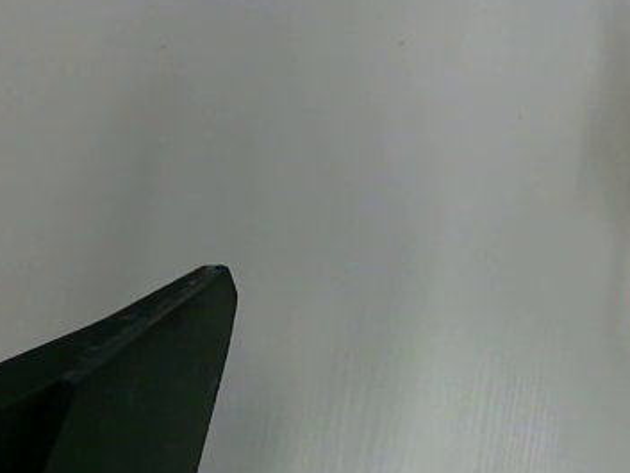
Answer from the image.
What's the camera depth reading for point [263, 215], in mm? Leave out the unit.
389
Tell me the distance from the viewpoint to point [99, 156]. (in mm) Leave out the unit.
383
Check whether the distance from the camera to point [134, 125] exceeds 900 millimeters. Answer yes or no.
no
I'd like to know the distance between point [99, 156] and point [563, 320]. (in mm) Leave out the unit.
275
